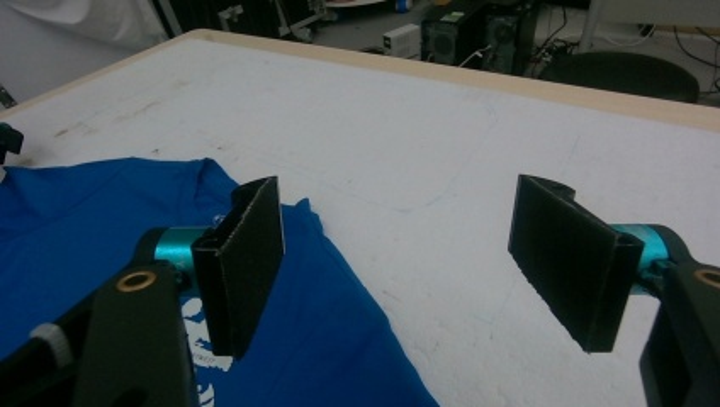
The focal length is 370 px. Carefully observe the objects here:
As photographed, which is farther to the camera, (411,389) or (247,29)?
(247,29)

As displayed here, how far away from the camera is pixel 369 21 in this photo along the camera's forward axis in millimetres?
2647

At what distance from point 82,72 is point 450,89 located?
1.881 meters

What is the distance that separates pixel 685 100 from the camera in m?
0.733

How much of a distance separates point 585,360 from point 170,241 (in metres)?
0.199

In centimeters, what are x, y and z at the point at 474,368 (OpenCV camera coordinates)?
(5.9, 8.5, 18.9)

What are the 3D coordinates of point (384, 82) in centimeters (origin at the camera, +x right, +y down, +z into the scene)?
(3.0, -14.3, 43.6)

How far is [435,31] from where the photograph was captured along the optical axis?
153.3 cm

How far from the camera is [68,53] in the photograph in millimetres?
1583

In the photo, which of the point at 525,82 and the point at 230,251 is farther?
the point at 525,82

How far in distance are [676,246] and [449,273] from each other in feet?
0.535

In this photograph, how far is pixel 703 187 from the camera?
25.6 centimetres

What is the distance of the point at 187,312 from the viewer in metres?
0.233

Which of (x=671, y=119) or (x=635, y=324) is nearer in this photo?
(x=635, y=324)

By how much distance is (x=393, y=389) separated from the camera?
0.182 metres

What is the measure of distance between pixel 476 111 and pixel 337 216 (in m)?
0.186

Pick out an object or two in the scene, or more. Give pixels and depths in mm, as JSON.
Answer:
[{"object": "T-shirt", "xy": [84, 221], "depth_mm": 315}]

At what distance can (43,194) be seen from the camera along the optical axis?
13.90 inches
